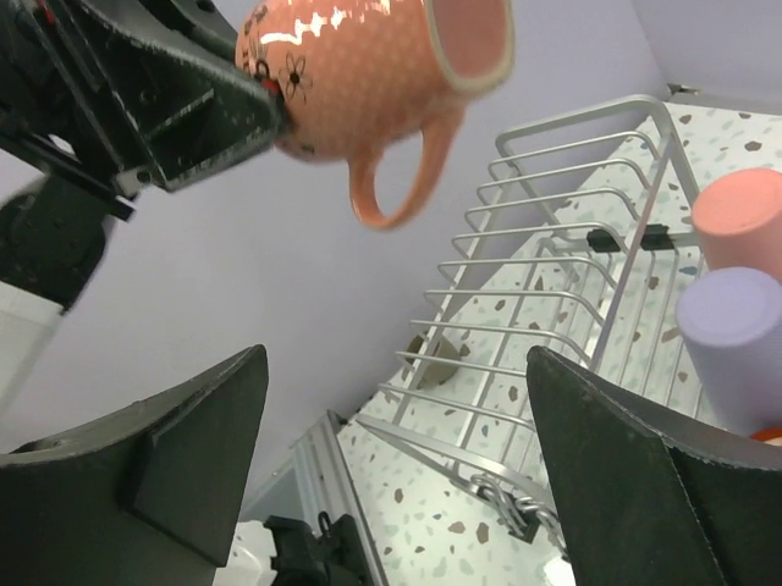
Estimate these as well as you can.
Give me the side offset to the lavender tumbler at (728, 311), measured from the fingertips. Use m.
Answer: right: 0.205 m
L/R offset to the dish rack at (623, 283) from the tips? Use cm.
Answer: right: 15.5 cm
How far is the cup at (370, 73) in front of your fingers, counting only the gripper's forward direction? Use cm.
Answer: 6.8 cm
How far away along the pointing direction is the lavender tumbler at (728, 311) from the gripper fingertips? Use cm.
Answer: 10.1 cm
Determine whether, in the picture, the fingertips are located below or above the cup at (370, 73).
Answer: below
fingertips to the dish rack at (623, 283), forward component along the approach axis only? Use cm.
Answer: 13.9 cm
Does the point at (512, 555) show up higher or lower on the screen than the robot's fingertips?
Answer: lower
